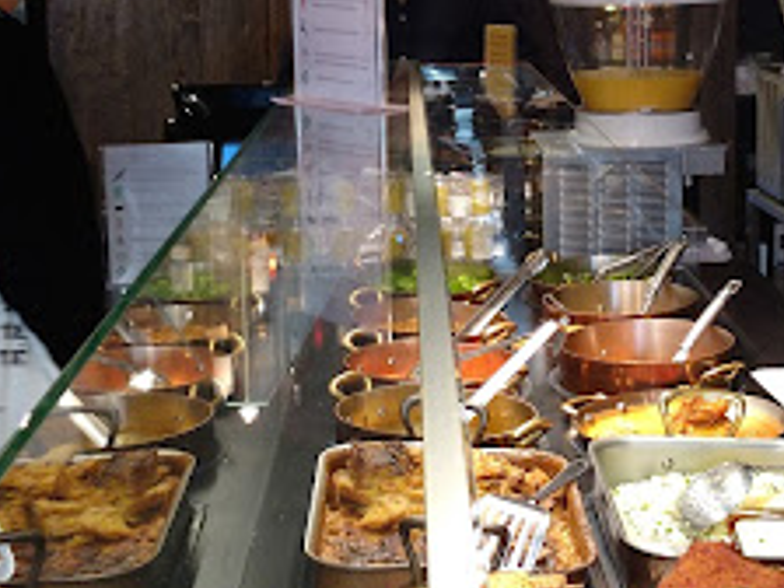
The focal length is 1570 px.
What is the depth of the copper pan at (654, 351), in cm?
274.1
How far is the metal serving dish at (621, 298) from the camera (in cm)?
304.5
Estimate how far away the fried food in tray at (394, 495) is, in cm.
173.5
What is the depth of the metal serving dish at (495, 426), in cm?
198.3
